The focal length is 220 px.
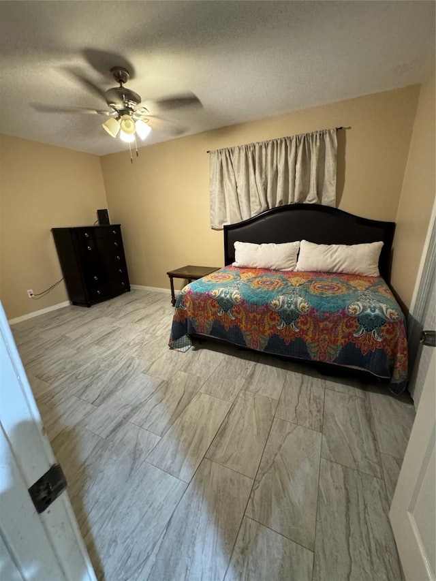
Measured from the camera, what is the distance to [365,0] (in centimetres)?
127

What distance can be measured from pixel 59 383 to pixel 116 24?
2.54m

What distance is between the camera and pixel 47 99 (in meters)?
2.08

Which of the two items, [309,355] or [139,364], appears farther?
[139,364]

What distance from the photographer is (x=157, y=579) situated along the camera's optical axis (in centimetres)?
83

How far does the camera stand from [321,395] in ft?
5.33

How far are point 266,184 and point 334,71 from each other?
1.15 meters

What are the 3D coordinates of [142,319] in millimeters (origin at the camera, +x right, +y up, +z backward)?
(-1032, -389, -3055)

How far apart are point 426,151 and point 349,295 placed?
1.33 meters

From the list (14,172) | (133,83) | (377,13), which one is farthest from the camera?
(14,172)

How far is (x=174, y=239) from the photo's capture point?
12.2 feet

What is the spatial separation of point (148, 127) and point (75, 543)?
103 inches

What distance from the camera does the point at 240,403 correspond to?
5.22 feet

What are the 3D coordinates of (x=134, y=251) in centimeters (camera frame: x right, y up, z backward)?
(-155, 72, -418)

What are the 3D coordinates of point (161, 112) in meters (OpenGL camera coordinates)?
(-0.62, 1.94, -2.44)

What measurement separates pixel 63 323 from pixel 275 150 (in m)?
3.51

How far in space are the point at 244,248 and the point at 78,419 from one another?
233 cm

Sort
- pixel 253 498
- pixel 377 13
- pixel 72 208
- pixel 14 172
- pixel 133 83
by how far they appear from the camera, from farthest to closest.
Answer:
pixel 72 208, pixel 14 172, pixel 133 83, pixel 377 13, pixel 253 498

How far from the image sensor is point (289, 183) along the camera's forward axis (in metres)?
2.72

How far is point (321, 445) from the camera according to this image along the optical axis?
127 cm

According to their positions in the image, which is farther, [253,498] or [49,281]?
[49,281]

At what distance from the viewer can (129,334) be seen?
265cm
